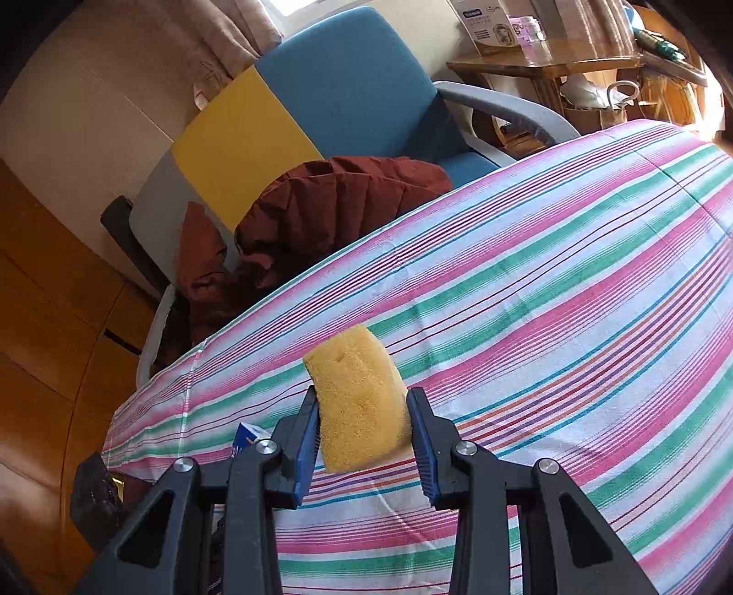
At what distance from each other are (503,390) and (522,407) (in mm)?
17

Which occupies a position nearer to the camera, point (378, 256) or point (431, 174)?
point (378, 256)

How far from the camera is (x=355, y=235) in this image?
0.42 meters

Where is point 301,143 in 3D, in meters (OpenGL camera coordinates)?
(-0.171, 0.478, -0.639)

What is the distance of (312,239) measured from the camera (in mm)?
449

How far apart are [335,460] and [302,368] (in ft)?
0.56

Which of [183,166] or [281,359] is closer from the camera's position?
[281,359]

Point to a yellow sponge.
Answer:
(359, 404)

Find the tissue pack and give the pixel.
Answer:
(247, 440)

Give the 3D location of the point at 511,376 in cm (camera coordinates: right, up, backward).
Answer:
(9.3, -3.6, -15.8)

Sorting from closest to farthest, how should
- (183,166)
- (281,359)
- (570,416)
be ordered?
1. (570,416)
2. (281,359)
3. (183,166)

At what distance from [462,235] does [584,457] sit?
0.21m

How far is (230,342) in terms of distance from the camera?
0.35 meters

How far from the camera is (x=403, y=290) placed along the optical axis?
24.4 centimetres

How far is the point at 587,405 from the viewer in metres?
0.12

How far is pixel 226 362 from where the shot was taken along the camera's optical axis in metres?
0.33

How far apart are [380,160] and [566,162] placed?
336mm

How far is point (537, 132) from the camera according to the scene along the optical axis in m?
0.30

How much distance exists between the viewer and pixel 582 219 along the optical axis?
17.7 cm
